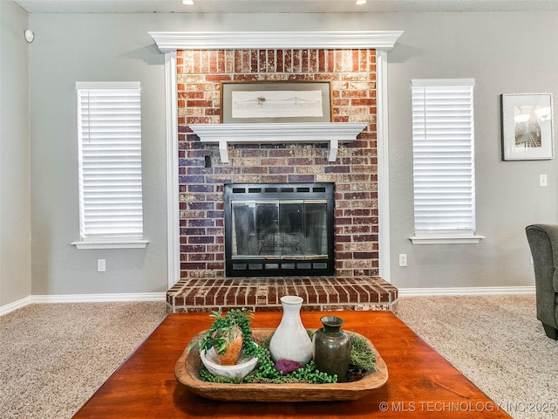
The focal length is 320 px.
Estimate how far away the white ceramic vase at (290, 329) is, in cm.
92.0
